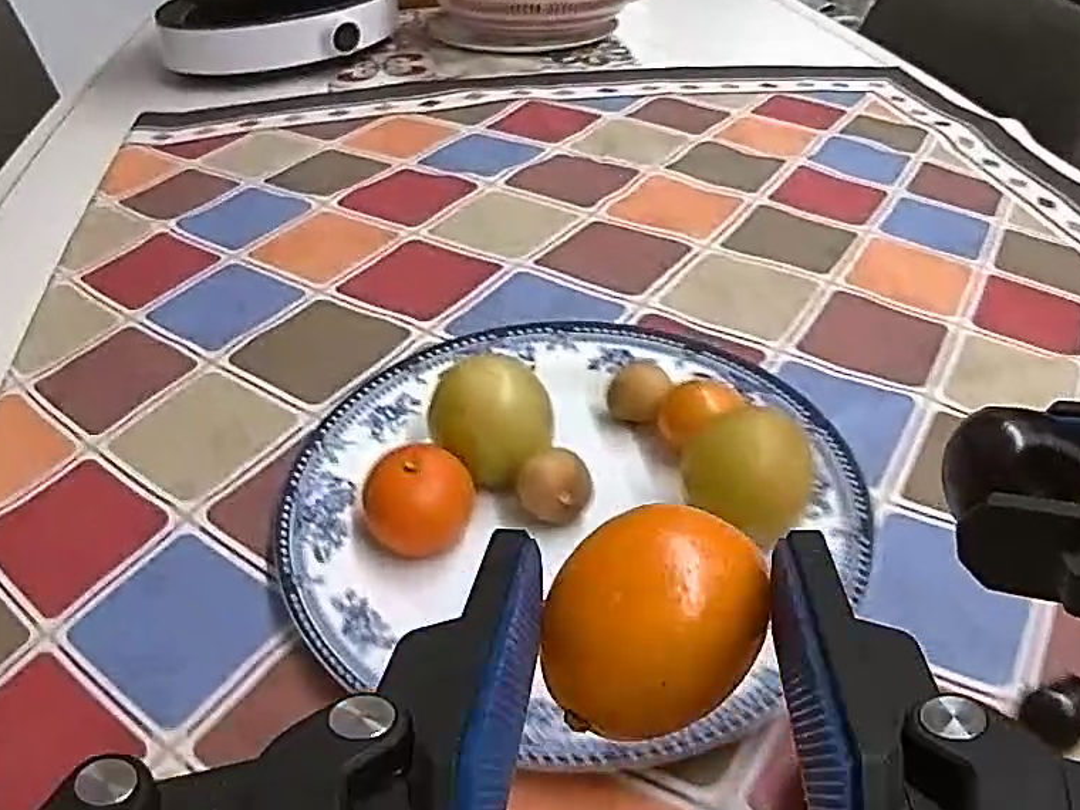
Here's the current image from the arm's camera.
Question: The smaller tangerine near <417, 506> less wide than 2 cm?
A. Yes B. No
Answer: B.

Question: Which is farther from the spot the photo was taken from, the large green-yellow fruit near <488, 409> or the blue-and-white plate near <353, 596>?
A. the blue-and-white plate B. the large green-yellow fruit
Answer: B.

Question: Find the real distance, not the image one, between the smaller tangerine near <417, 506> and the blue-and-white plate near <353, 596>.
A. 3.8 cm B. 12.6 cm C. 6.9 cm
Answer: A.

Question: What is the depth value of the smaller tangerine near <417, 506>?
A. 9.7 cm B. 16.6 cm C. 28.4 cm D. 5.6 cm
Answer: C.

